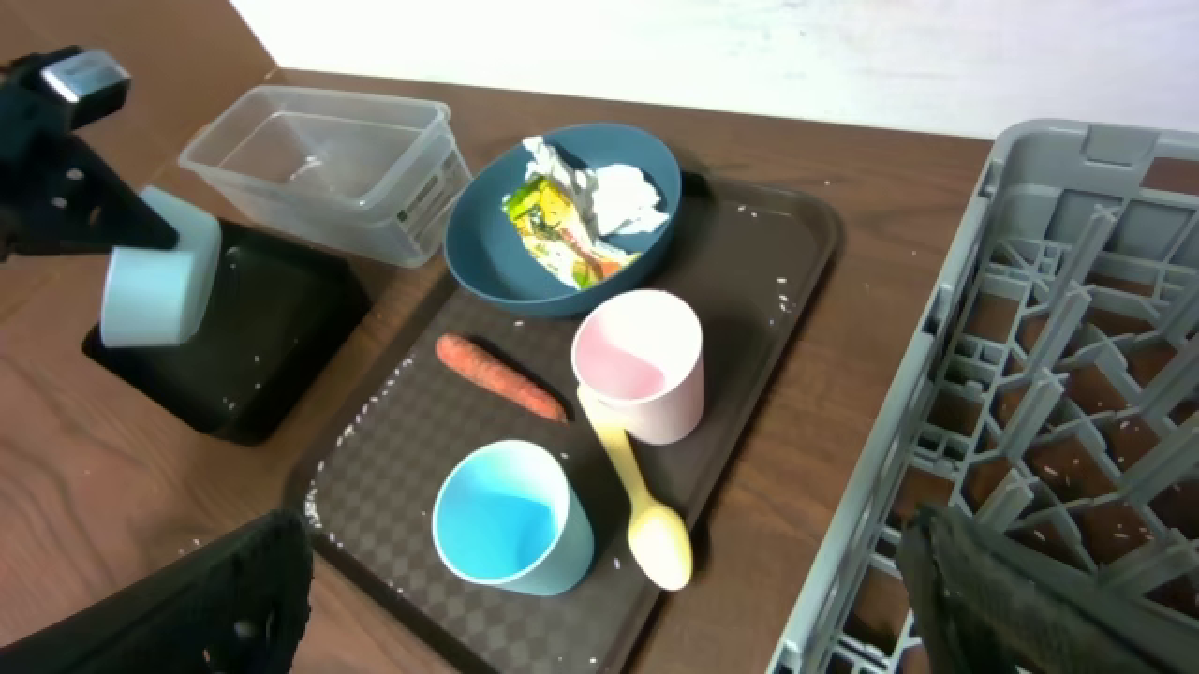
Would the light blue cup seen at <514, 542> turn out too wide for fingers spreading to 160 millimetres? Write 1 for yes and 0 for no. 0
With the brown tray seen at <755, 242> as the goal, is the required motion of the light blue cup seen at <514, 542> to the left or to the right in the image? right
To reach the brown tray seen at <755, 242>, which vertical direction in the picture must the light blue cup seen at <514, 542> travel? up
